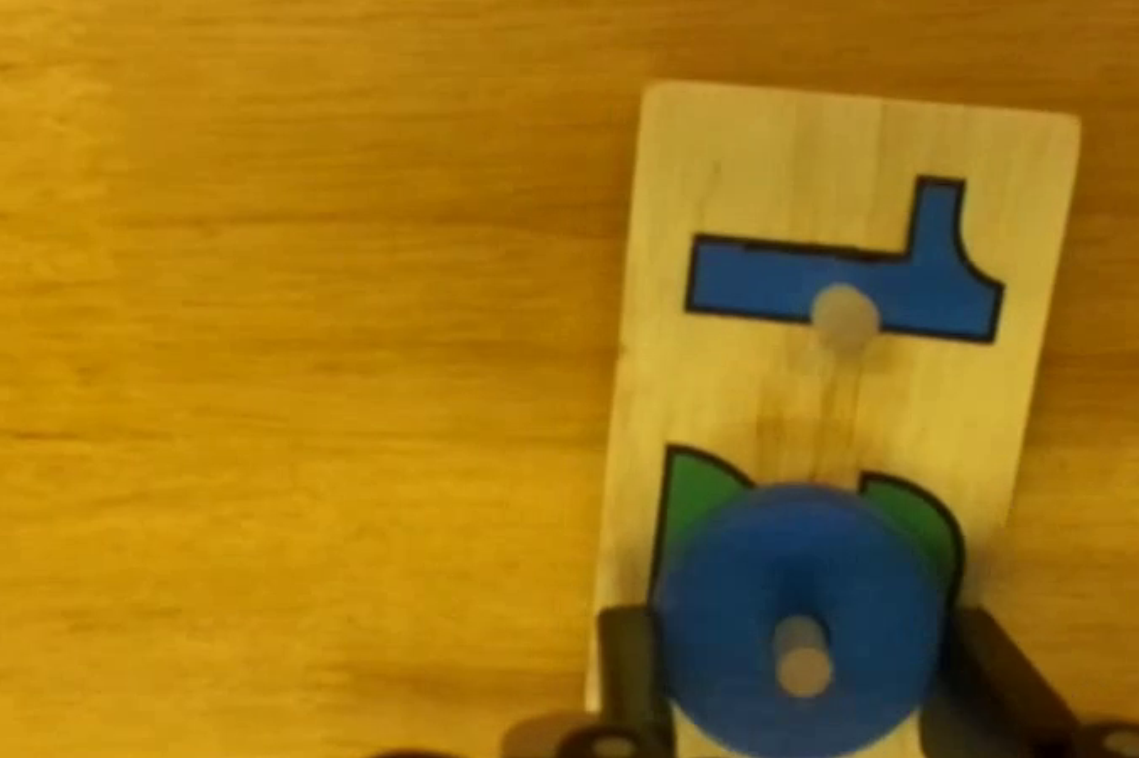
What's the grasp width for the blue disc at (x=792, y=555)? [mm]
I'd estimate 37 mm.
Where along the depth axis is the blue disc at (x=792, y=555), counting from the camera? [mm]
Roughly 159 mm.
